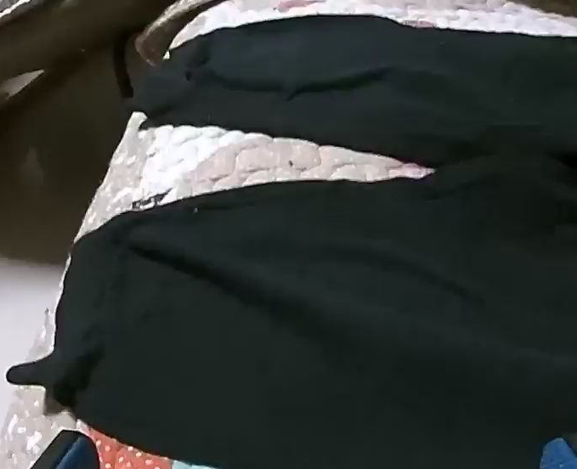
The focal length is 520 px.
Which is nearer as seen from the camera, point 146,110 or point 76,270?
point 76,270

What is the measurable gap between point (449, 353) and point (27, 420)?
21.4cm

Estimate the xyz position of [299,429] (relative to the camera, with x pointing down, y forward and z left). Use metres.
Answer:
(0.082, 0.209, -0.004)

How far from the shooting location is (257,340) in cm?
24.5

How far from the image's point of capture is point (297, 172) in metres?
0.317

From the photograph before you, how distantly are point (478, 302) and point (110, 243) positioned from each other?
0.214 metres

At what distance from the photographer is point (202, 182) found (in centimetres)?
33.0

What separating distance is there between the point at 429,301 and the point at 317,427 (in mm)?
80

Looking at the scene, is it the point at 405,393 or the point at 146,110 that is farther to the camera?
the point at 146,110

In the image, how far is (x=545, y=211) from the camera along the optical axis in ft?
0.854

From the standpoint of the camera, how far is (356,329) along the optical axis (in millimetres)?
234

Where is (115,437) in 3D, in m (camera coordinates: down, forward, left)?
(0.093, 0.221, 0.082)

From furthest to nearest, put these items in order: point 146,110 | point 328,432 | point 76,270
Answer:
point 146,110 → point 76,270 → point 328,432

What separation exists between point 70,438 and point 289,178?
0.757 ft

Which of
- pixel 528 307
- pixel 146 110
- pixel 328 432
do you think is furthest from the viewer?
pixel 146 110

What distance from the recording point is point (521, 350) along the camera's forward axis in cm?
20.7

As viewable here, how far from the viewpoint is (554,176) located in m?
0.270

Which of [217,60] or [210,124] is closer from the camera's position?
[210,124]

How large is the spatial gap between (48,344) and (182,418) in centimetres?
10.4

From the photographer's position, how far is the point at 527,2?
46.0cm

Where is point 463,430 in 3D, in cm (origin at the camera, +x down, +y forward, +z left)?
(7.9, 19.5, -7.1)

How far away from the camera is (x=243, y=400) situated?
225 millimetres

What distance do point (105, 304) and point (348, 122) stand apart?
0.188 m
